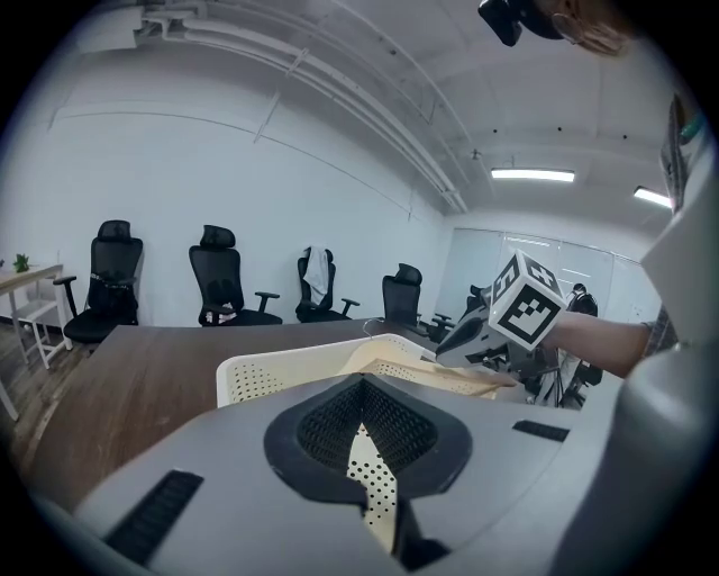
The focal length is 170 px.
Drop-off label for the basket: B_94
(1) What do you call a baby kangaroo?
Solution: A joey
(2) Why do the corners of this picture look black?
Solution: The wide, fisheye-style view is roughly circular, so the corners fall outside it and stay dark.
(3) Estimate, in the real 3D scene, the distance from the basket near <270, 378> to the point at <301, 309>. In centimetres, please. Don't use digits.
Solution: One hundred forty-seven centimetres
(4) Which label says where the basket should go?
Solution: The basket should go to B_94.
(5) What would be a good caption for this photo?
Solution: A gripper's-eye view of a perforated basket on a table in a white-walled office.
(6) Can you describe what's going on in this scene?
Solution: A gripper camera looks out over a dark brown table holding a cream-coloured basket with small holes in its sides. Someone's arm reaches in from the right beside another gripper device carrying a cube of black-and-white markers. Black office chairs stand along a white wall in the background.
